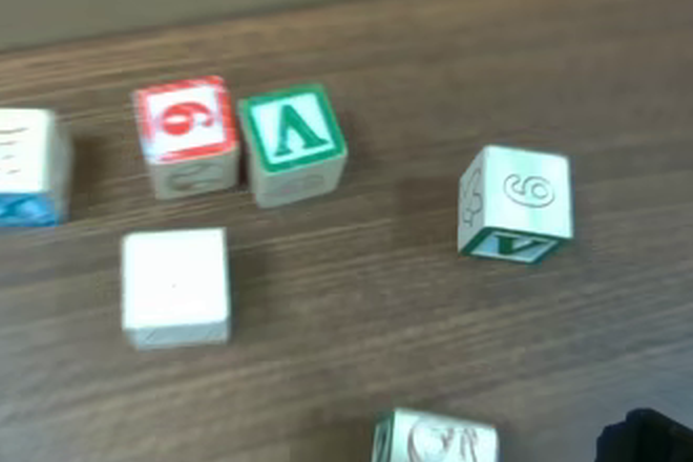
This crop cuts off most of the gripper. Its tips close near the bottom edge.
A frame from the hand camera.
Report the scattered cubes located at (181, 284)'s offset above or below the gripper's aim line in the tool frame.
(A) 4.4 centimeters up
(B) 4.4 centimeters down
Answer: (B) 4.4 centimeters down
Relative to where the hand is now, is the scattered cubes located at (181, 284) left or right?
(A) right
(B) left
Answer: (B) left
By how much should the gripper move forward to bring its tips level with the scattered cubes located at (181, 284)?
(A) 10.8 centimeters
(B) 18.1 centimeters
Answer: (A) 10.8 centimeters
